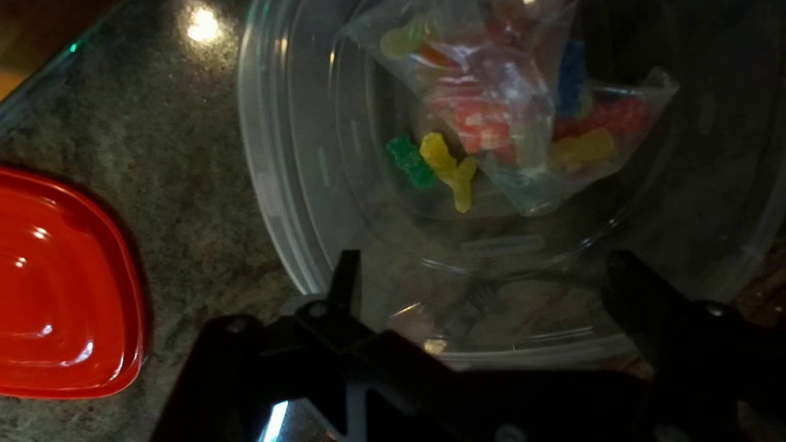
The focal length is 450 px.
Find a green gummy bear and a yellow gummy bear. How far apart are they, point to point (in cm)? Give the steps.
Green gummy bear: pixel (411, 162), depth ≈ 22.3 cm
Yellow gummy bear: pixel (443, 161), depth ≈ 21.8 cm
Difference in the image plane ≈ 1.6 cm
Depth difference = 22.3 - 21.8 = 0.5 cm
Distance = √(difference in the image plane² + depth difference²) = √(1.6² + 0.5²) = 1.7 cm
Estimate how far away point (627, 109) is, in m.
0.181
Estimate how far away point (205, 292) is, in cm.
26.2
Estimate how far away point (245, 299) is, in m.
0.264
